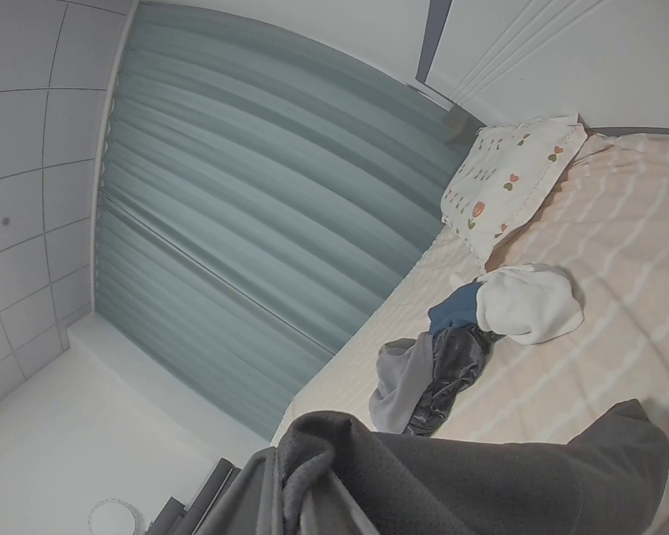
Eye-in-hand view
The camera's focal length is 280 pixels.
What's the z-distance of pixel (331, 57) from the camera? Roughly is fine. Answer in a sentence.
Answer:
From where the picture was taken, pixel (331, 57) is about 1.4 metres away.
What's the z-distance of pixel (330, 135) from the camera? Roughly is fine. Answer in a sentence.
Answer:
From where the picture was taken, pixel (330, 135) is about 1.5 metres away.
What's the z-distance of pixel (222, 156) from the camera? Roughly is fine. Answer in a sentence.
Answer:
From where the picture was taken, pixel (222, 156) is about 1.7 metres away.
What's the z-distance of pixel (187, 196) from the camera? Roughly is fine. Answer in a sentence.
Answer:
From where the picture was taken, pixel (187, 196) is about 1.8 metres away.
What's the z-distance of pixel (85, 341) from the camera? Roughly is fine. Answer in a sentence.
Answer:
From where the picture was taken, pixel (85, 341) is about 2.3 metres away.
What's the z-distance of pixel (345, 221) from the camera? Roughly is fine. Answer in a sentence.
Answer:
From where the picture was taken, pixel (345, 221) is about 1.7 metres away.
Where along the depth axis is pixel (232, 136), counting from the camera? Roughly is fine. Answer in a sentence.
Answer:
From the viewpoint of this photo, pixel (232, 136) is 1.6 metres away.
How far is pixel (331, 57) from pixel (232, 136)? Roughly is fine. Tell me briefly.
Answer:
Straight-line distance, pixel (331, 57) to pixel (232, 136): 0.8 metres.
